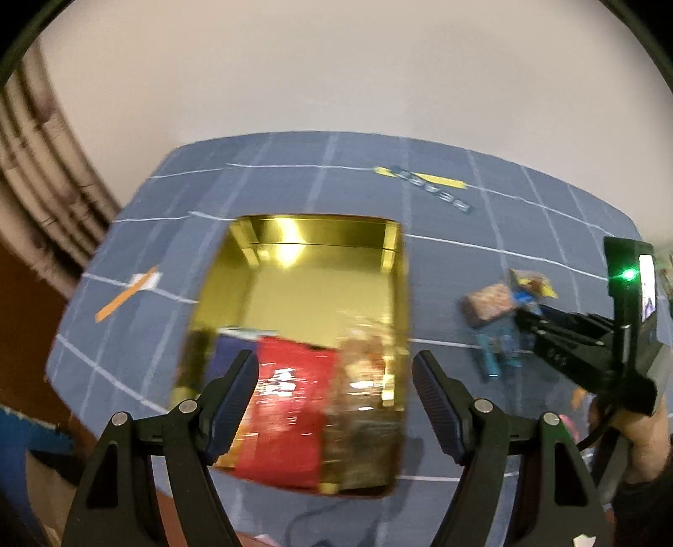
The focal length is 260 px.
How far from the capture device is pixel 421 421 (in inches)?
7.51

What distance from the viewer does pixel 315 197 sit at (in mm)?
335

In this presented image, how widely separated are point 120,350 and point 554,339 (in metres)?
0.442

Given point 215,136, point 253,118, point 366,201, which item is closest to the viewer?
point 366,201

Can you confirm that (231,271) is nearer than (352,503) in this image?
No

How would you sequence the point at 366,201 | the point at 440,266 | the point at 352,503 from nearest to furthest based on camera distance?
the point at 352,503 → the point at 440,266 → the point at 366,201

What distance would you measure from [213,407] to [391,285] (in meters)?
0.215

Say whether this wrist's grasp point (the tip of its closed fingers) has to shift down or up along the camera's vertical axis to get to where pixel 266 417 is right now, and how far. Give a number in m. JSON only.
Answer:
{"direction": "down", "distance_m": 0.055}

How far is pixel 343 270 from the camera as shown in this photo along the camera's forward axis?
0.889 feet

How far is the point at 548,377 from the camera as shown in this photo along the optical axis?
19.1cm

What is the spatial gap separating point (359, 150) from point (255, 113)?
23.1 centimetres

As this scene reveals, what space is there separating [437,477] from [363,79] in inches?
21.21

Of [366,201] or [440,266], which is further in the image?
[366,201]

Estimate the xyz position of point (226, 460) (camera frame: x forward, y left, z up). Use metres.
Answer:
(0.148, 0.080, -0.130)

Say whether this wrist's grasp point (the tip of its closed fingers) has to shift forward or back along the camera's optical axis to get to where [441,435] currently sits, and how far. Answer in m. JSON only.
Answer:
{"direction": "back", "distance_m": 0.058}

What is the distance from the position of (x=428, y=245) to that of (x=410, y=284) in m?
0.059

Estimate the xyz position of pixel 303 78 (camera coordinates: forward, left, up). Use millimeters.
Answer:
(345, 55, 363)

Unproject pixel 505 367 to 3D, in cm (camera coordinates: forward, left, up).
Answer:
(20.5, -16.6, -8.0)

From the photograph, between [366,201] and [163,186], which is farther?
[163,186]

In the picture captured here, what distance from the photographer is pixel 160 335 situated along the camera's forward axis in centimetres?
23.8

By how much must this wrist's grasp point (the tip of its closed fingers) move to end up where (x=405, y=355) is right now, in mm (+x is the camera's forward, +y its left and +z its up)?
(47, -51, -16)

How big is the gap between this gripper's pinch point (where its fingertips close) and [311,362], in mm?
63

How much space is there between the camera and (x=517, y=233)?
289 millimetres

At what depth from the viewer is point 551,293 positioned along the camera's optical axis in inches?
8.46

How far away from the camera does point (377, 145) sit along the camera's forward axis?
0.398m

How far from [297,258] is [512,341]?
24.3 centimetres

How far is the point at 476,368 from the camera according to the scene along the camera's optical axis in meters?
0.209
